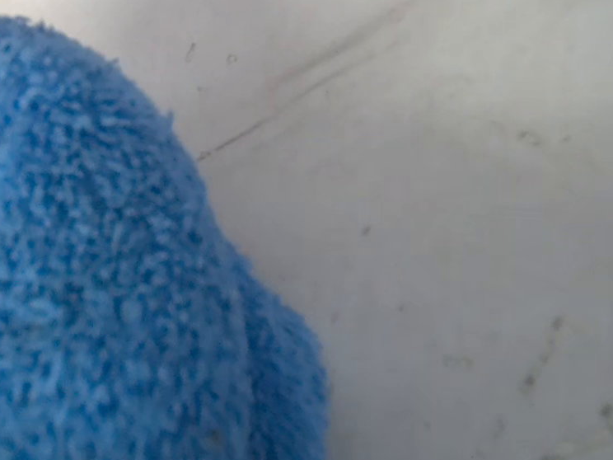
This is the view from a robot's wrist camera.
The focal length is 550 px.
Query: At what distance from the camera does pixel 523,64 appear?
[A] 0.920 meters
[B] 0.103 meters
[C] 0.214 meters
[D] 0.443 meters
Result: B
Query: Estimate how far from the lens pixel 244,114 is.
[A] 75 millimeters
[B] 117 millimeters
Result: B
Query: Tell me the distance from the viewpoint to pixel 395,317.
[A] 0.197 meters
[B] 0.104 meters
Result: B
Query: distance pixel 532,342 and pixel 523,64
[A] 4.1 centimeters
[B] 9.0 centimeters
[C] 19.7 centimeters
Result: A
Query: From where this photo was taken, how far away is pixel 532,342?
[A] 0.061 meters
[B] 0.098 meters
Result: B
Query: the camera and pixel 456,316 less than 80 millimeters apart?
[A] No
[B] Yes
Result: A
